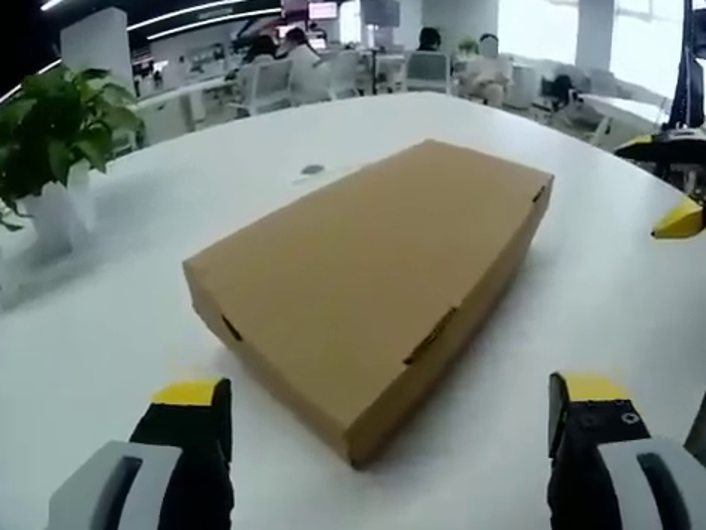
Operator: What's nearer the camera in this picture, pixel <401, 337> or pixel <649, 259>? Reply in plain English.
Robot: Pixel <401, 337>.
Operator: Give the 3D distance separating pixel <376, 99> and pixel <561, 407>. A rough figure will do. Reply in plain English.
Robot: Estimated: 1.09 m.
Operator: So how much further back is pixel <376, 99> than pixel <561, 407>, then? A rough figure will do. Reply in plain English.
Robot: by 0.90 m
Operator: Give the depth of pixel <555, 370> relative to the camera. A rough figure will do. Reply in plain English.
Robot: Pixel <555, 370> sits about 0.20 m away.
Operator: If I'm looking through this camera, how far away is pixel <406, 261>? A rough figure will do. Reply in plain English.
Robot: Roughly 0.18 m from the viewpoint.
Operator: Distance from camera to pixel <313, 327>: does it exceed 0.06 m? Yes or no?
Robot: Yes
